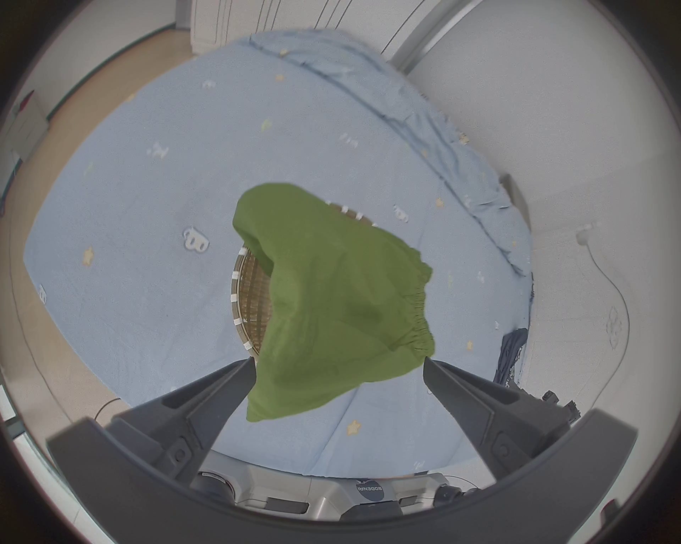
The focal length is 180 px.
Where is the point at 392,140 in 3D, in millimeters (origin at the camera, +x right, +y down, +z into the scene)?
(158, -401, 472)

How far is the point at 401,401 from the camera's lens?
1.161ft

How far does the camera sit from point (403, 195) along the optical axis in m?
0.44

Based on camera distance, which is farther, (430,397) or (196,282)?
(430,397)

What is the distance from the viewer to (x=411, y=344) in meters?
0.23

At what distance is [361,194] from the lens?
1.270 feet

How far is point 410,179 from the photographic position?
1.544 feet

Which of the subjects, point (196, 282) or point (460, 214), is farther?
point (460, 214)

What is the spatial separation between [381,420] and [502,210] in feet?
3.04

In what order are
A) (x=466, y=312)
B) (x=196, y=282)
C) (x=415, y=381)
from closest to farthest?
(x=196, y=282)
(x=415, y=381)
(x=466, y=312)

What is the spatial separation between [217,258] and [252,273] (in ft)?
0.32

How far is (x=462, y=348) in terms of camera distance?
465mm

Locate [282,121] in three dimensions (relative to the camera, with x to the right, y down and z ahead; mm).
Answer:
(-132, -346, 337)

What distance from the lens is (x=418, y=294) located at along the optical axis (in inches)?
10.50

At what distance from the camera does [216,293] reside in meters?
0.25

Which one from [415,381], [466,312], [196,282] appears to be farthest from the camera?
[466,312]

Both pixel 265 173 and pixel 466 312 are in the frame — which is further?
pixel 466 312

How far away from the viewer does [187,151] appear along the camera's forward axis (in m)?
0.25

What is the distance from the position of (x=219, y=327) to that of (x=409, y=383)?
405 mm

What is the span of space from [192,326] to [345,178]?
0.40 m

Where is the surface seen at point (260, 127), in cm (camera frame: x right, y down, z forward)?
(-17.2, -31.4, 31.4)

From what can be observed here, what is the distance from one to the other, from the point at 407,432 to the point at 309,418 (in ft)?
0.88

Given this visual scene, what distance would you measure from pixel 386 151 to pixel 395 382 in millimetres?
586
